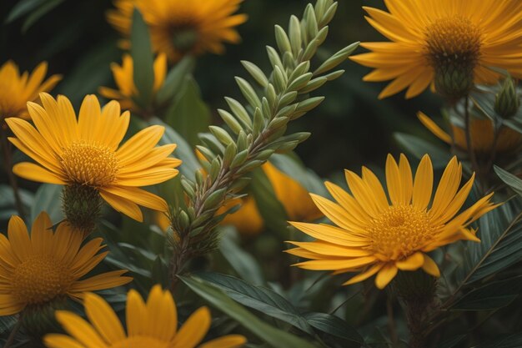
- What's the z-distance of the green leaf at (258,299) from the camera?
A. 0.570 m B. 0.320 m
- B
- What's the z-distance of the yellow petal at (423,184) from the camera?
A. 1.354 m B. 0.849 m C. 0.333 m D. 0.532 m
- C
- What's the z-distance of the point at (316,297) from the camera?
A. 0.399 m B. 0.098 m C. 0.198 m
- A
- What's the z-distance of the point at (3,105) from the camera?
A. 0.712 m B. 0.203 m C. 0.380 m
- C
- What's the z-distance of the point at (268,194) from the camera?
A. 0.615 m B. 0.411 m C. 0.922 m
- B
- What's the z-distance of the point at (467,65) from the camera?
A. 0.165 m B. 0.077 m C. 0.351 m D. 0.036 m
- C
